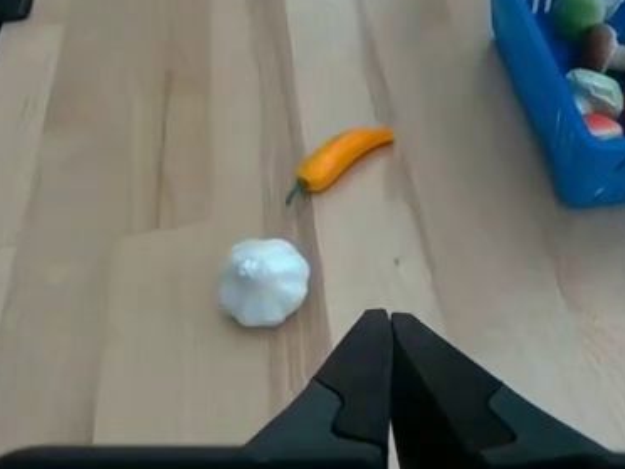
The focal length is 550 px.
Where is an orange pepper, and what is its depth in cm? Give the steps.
Location: (340, 155)
Edge pixels: (290, 192), (381, 126)
Span in the image = √((381 - 290)² + (192 - 126)²) = 112 px
True span ≈ 5.4 cm
Depth = focal length × true span / span in the image = 550 × 5.4 / 112 = 26.5 cm
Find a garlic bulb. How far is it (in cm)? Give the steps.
Location: (262, 283)
Edge pixels: (219, 283), (308, 283)
Span in the image = 308 - 219 = 89 px
True span ≈ 3.5 cm
Depth = focal length × true span / span in the image = 550 × 3.5 / 89 = 21.6 cm
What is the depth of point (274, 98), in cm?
29.1
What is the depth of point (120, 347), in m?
0.222
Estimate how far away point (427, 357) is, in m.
0.083
